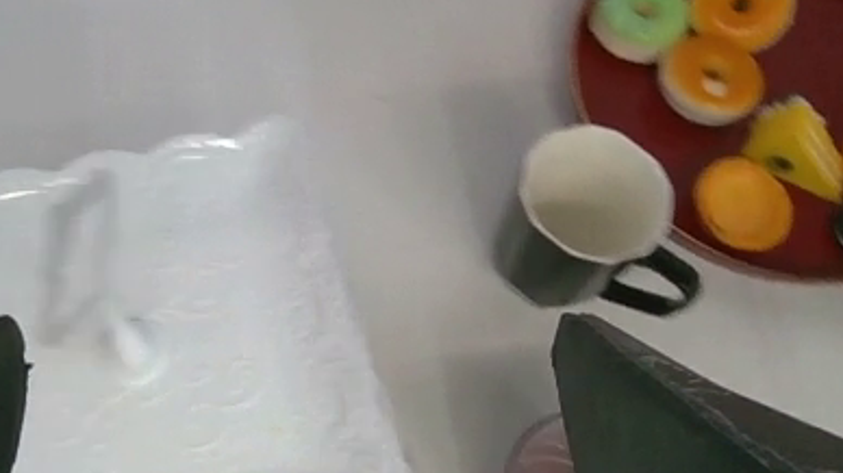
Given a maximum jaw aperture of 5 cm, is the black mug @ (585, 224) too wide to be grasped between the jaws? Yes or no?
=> Yes.
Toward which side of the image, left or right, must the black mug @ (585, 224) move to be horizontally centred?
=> Left.
